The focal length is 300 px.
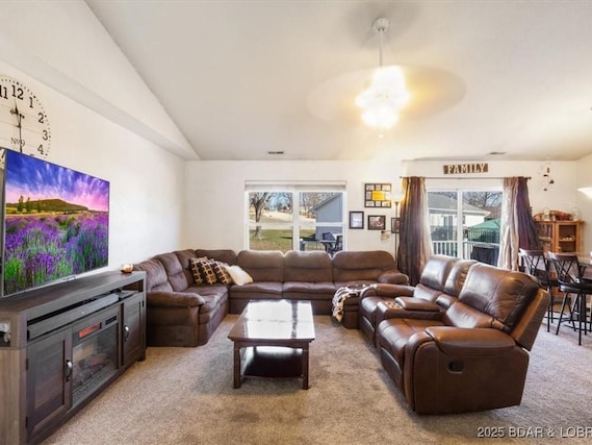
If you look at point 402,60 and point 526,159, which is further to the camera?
point 526,159

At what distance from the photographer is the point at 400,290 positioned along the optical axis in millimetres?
3599

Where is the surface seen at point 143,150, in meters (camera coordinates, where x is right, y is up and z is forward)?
(-2.03, 0.95, 3.98)

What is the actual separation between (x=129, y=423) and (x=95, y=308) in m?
0.83

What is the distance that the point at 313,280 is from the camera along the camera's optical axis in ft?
15.9

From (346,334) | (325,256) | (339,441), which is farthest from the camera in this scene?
(325,256)

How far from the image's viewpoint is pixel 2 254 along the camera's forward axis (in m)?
1.76

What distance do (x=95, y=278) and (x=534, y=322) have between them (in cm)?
347

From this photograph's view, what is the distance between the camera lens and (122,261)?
11.5ft

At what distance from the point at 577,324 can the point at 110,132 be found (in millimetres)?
6271

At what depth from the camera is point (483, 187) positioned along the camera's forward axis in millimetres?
5413

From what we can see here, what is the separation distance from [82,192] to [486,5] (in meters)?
3.66

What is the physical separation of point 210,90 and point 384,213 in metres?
3.47

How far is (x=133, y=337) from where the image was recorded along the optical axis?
277 centimetres

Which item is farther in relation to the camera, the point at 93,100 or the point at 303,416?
the point at 93,100

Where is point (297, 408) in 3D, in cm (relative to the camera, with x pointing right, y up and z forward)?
(1, -134, 219)

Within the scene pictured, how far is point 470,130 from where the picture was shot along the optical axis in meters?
4.37

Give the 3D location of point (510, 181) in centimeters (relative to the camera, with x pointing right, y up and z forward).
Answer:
(370, 70, 526)

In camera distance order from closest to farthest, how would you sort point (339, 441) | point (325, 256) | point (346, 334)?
point (339, 441), point (346, 334), point (325, 256)

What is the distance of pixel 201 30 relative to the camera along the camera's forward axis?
107 inches

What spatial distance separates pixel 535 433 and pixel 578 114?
13.3ft

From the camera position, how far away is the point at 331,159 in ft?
17.7

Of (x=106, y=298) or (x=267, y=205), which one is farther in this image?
(x=267, y=205)
